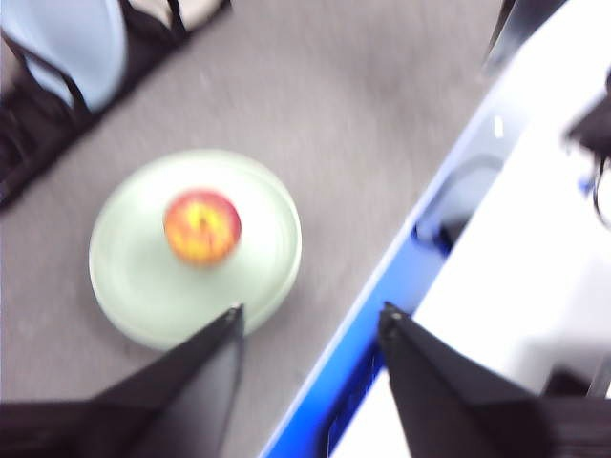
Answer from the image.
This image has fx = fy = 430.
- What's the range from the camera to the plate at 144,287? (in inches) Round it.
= 17
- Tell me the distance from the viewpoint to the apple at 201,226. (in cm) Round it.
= 38
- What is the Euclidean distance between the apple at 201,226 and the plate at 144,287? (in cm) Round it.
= 10
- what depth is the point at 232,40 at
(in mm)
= 551
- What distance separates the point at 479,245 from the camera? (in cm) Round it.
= 43
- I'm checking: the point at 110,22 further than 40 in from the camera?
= nope
